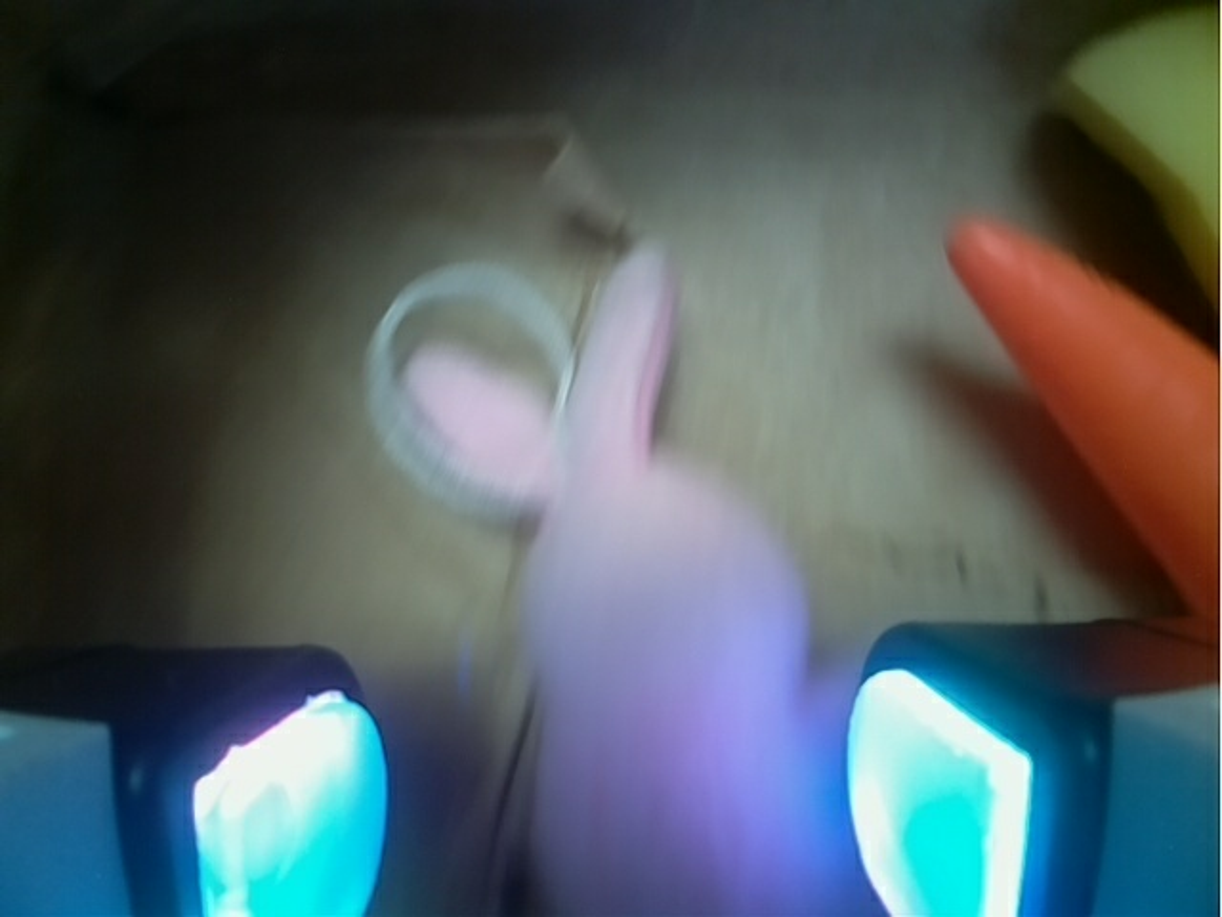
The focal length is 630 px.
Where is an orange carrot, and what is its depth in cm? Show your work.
Position in the image: (1127, 383)
Opposite edges: (1066, 435), (1196, 341)
Apparent size = √((1196 − 1066)² + (435 − 341)²) = 160 px
Physical size ≈ 1.9 cm
Distance = focal length × physical size ÷ apparent size = 630 × 1.9 ÷ 160 = 7.5 cm
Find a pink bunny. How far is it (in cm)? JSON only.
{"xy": [680, 803], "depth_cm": 6.4}
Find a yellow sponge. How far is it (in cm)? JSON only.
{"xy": [1138, 86], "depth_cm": 7.2}
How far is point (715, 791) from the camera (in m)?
0.064
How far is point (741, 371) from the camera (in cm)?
10.2
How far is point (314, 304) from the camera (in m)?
0.104
